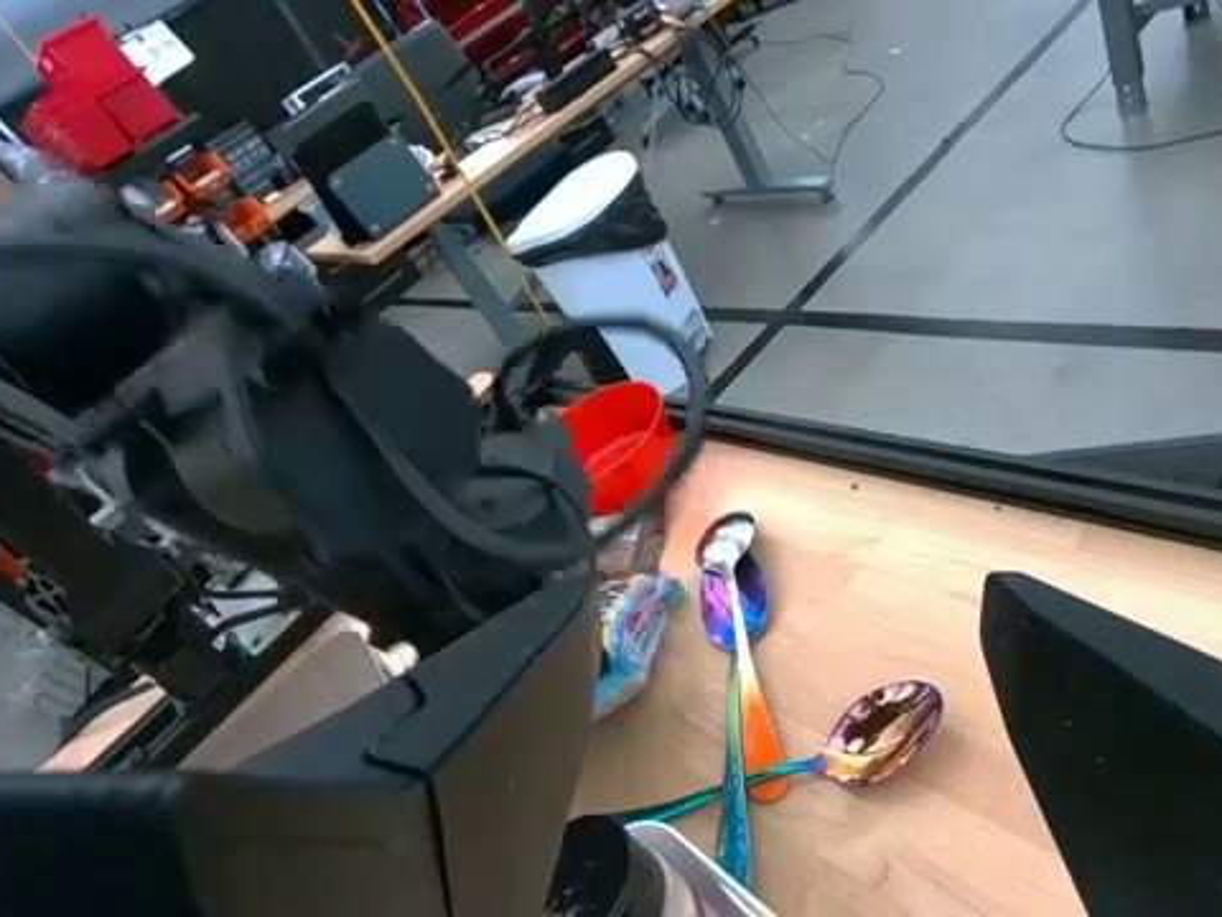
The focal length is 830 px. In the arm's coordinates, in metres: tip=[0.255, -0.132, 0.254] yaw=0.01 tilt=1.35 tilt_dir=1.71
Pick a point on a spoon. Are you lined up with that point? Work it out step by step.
Spoon: pixel (889, 722)
Spot straight below the gripper: below the picture
Offset right in the picture ~ -0.047 m
Offset up in the picture ~ 0.150 m
Picture right, in the arm's axes = (cos(yaw), sin(yaw)) = (cos(0.01), sin(0.01)) = (1.000, 0.010)
Picture up, in the arm's axes = (-sin(yaw), cos(yaw)) = (-0.010, 1.000)
Move = offset right * picture right + offset up * picture up = -0.047 * (1.000, 0.010) + 0.150 * (-0.010, 1.000) = (-0.049, 0.150) m
Goal = tip + move = (0.255, -0.132) + (-0.049, 0.150) = (0.206, 0.018) m
Distance to move = sqrt((-0.049)**2 + 0.150**2) = 0.158 m
Lined up (within 0.02 m)? 0.158 >= 0.02, so no
